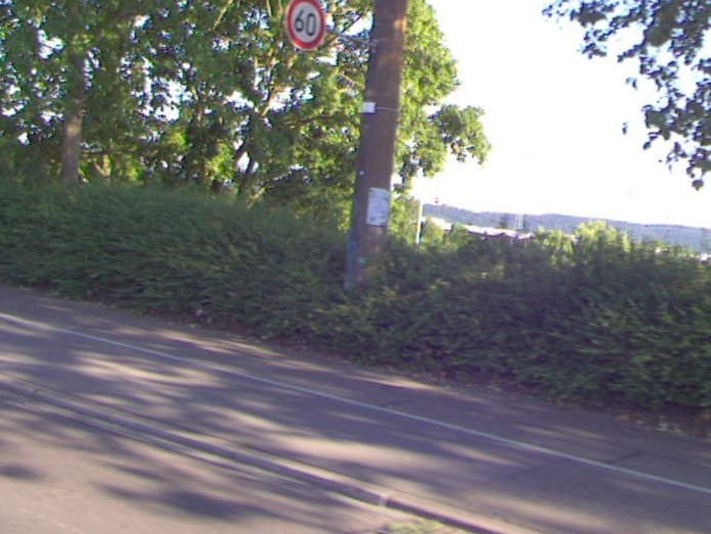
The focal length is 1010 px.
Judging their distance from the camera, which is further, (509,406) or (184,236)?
(184,236)

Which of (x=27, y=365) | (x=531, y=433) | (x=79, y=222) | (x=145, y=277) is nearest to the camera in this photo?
(x=531, y=433)

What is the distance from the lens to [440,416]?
8.97 meters

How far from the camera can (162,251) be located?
13.9 metres

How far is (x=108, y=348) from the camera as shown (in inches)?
421

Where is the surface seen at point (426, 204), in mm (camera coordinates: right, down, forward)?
(1843, -1495, 25193)

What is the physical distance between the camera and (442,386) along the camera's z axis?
10482mm

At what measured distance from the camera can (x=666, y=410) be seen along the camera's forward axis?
9.47 metres

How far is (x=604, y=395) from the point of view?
985 centimetres

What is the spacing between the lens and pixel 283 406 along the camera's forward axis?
8.59m

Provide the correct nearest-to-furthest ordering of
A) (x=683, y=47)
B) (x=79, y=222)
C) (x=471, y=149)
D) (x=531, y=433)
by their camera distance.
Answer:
1. (x=531, y=433)
2. (x=683, y=47)
3. (x=79, y=222)
4. (x=471, y=149)

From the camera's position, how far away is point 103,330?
1209 cm

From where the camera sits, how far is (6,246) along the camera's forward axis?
15.7 meters

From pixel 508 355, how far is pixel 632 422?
1496 millimetres

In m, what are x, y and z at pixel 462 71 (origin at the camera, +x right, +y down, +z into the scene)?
(3.15, -5.45, 29.02)

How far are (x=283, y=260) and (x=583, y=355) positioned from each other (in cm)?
441

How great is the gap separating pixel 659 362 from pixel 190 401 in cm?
435

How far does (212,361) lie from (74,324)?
2.43m

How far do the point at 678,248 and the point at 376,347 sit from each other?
356 centimetres

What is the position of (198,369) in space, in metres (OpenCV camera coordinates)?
(-1.48, 0.94, 10.05)

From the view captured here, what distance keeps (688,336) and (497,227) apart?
384cm

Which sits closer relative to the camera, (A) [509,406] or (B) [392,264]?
(A) [509,406]

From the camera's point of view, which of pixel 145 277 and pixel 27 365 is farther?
pixel 145 277
